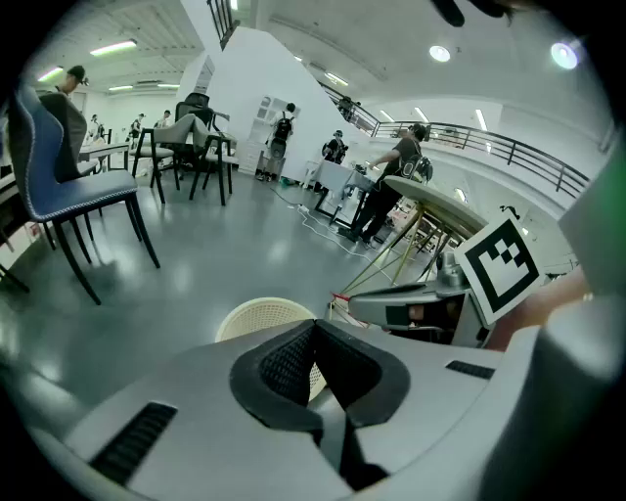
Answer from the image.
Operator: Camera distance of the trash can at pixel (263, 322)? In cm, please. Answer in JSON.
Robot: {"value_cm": 41.6}
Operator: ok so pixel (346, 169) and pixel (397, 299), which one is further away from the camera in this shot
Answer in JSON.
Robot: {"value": "pixel (346, 169)"}
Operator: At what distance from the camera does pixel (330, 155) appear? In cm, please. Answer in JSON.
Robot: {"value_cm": 345.3}
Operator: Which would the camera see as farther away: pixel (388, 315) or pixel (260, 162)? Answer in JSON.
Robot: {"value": "pixel (260, 162)"}
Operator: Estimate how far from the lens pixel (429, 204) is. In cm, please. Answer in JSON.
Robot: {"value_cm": 28.0}
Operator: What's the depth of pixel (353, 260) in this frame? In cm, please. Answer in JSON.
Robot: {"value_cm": 144.8}
